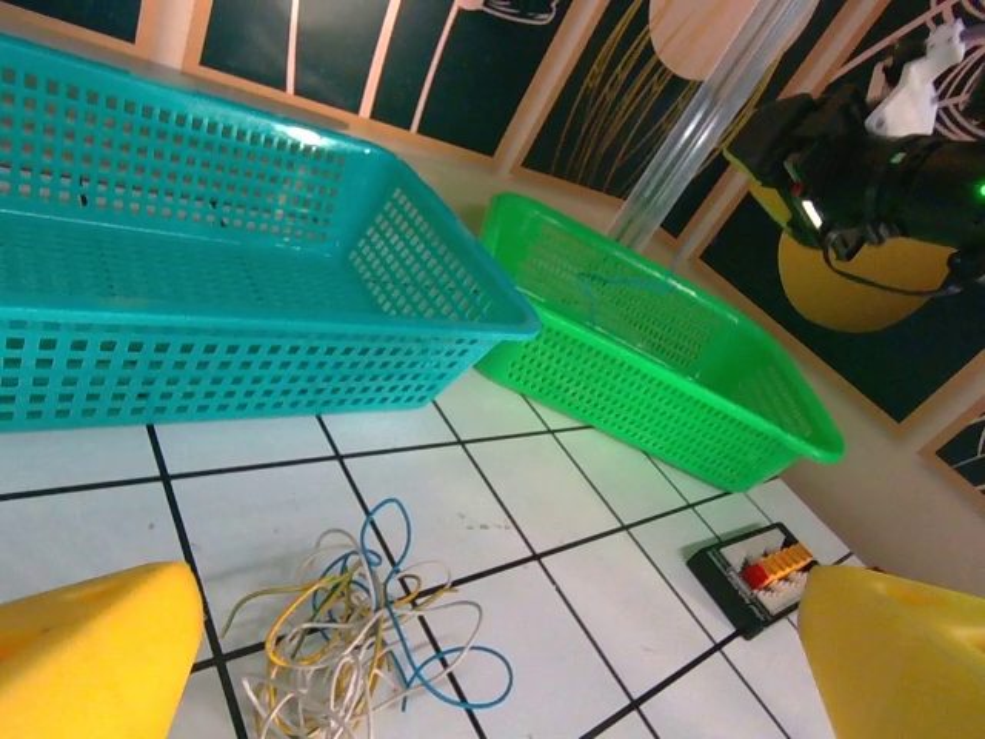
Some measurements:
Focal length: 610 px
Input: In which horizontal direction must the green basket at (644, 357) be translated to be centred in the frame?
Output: left
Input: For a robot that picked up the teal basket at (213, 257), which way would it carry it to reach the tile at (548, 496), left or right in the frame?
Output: right
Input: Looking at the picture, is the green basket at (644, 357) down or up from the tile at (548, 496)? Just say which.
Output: up
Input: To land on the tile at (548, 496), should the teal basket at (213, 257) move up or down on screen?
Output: down
